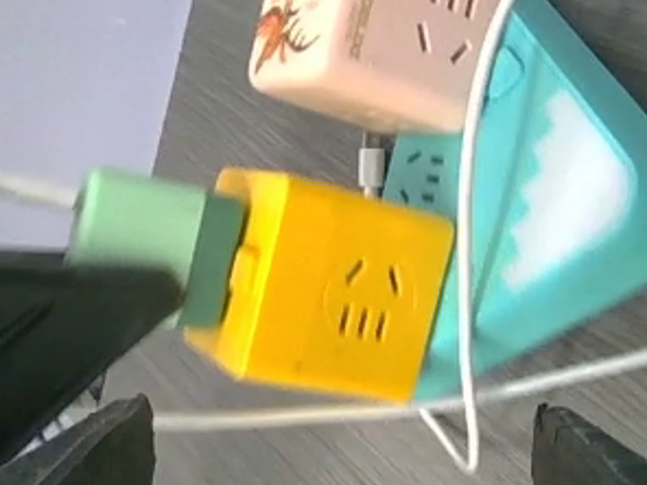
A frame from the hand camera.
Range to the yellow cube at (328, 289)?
245 mm

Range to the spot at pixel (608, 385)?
274 mm

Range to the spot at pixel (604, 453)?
112 mm

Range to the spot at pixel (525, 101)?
249 mm

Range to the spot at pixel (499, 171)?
254 mm

